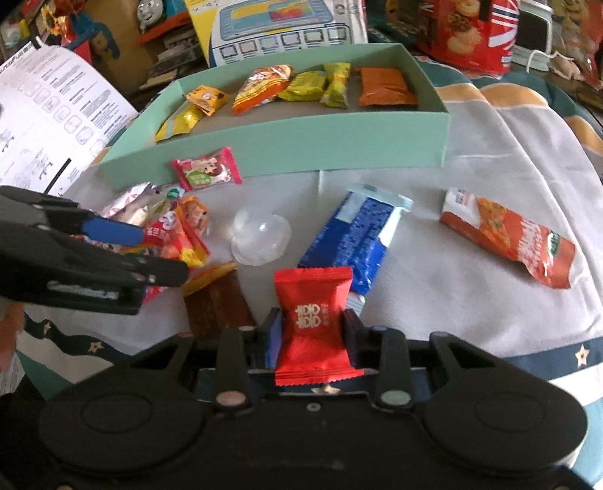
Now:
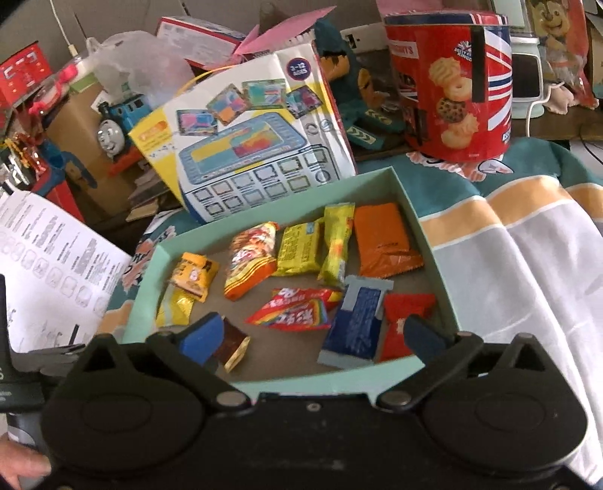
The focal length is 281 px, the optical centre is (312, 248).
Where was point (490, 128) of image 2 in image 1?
[491, 45]
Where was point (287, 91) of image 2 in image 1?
out of view
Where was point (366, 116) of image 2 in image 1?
[386, 25]
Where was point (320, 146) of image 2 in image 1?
[343, 25]
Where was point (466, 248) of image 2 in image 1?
[456, 106]
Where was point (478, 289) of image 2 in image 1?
[464, 129]
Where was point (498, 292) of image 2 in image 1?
[482, 135]
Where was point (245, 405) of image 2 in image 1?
on the gripper
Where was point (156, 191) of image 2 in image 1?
[178, 62]
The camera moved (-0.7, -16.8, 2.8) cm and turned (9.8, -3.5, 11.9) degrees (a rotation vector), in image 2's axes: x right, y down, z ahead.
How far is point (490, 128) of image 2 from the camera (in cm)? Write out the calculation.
In image 1: (491, 45)
Lens distortion: too large to triangulate
Estimated depth ≈ 31.3 cm
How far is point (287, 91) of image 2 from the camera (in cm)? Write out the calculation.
In image 1: out of view, so can't triangulate
Estimated depth ≈ 32.0 cm
